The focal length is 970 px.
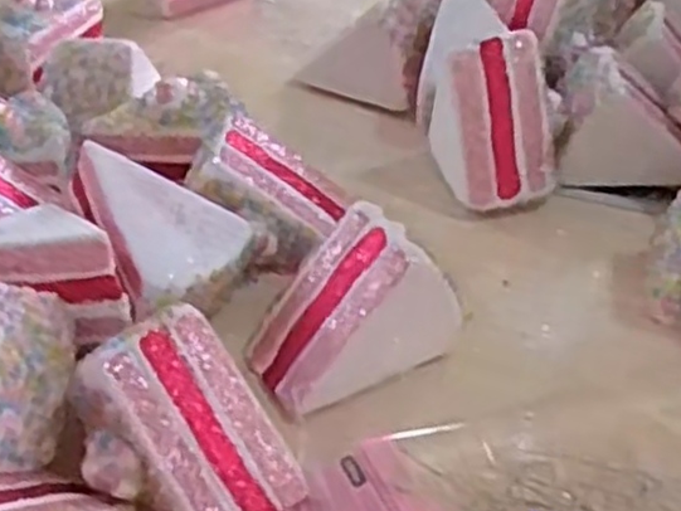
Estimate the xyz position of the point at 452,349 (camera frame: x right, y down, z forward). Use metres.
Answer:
(0.049, 0.041, 0.428)

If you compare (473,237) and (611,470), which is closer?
(611,470)

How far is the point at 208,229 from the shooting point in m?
0.41

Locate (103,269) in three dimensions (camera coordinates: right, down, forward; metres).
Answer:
(-0.094, 0.006, 0.381)

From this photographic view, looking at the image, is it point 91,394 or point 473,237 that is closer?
point 91,394

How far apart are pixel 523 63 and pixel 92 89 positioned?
23.8 centimetres

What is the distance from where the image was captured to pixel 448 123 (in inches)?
19.87

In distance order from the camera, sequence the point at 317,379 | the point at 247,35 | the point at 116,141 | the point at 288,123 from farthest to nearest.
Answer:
1. the point at 247,35
2. the point at 288,123
3. the point at 116,141
4. the point at 317,379

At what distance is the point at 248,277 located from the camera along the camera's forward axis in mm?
479

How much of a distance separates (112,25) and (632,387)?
1.427ft

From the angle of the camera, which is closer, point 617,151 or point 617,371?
point 617,371

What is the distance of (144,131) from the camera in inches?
19.67

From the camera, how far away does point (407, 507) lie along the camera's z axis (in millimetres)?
362

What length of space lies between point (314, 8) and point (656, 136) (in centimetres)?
30.2

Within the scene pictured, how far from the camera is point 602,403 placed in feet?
1.36

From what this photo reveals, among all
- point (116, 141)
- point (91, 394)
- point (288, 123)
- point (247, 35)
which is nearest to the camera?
point (91, 394)

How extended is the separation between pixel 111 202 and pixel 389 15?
0.789 ft

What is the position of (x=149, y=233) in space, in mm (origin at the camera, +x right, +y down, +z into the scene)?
(-80, -9, 402)

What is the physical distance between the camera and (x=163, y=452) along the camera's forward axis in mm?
345

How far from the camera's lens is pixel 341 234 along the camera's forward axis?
1.357ft

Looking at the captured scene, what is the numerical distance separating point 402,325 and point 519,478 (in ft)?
0.25

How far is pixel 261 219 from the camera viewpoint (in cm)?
45.4

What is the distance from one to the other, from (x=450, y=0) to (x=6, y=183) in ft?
0.88
